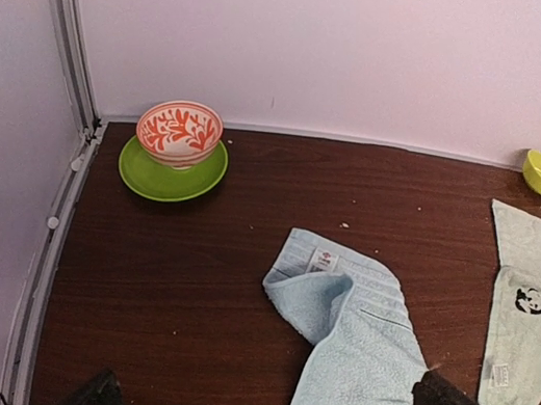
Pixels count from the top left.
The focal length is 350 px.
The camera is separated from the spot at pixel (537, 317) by 415 millimetres.
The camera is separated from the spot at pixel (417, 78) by 512 millimetres.
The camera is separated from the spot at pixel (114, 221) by 410 millimetres.
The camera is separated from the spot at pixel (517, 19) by 410 millimetres.
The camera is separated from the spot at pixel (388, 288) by 404 millimetres.
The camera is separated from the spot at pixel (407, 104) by 553 millimetres.
